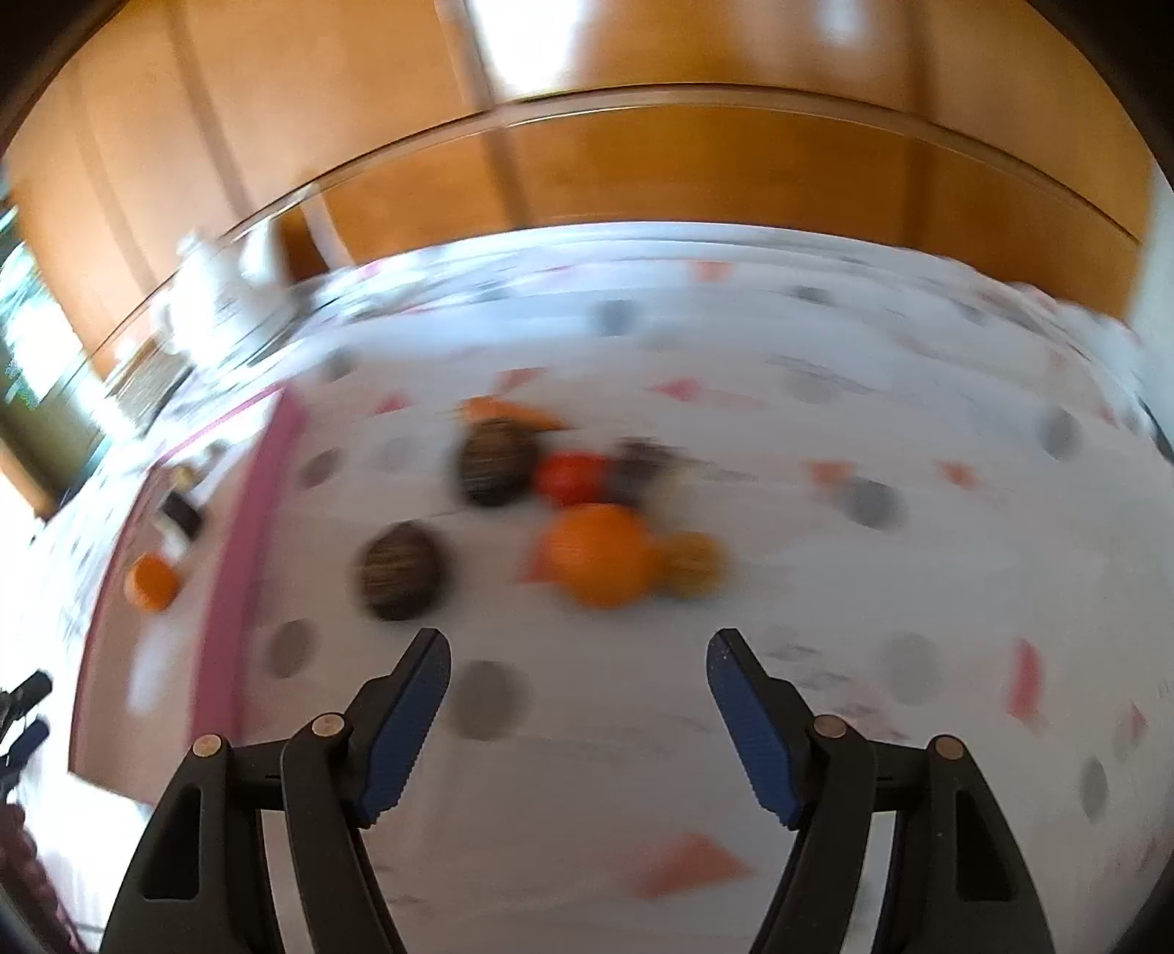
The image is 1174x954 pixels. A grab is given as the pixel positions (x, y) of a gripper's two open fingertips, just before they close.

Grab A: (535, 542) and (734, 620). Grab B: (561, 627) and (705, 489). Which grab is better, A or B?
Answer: A

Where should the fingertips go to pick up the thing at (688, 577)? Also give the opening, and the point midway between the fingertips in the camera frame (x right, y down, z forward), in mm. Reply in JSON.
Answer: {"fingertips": [[536, 536], [742, 610]], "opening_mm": 82, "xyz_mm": [20, 22, 161]}

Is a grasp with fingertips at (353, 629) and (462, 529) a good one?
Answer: Yes

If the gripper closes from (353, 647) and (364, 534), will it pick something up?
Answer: No

